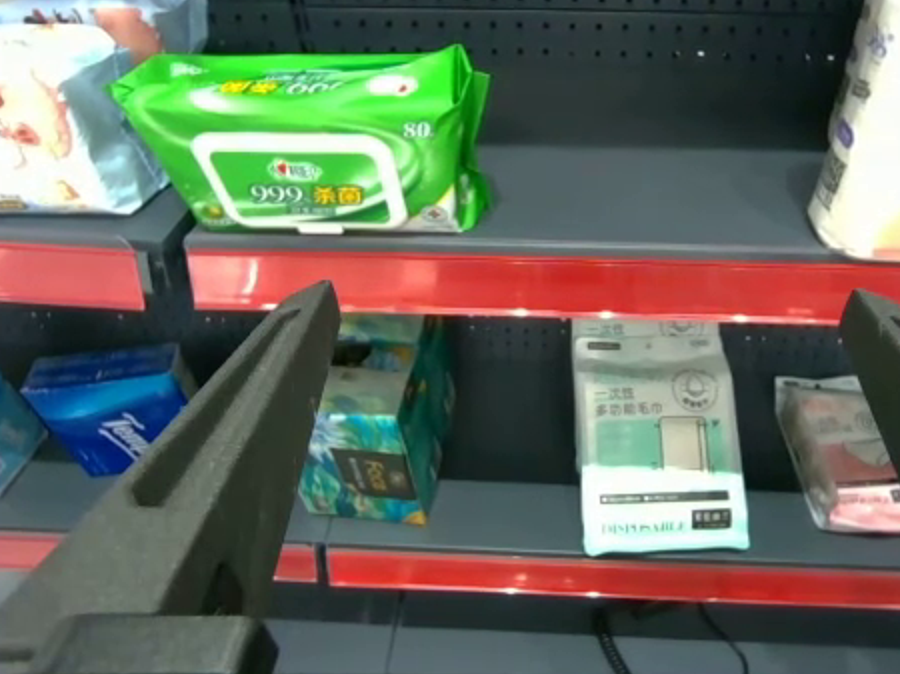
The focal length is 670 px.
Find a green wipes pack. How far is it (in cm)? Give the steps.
Pixel: (317, 145)
Endpoints: (147, 143), (475, 138)
Apparent size = √((475 − 147)² + (143 − 138)²) = 328 px
Actual size ≈ 18.3 cm
Depth = focal length × actual size ÷ apparent size = 670 × 18.3 ÷ 328 = 37.4 cm
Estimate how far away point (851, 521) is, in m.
0.704
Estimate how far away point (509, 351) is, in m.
0.830
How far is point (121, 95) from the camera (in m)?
0.361
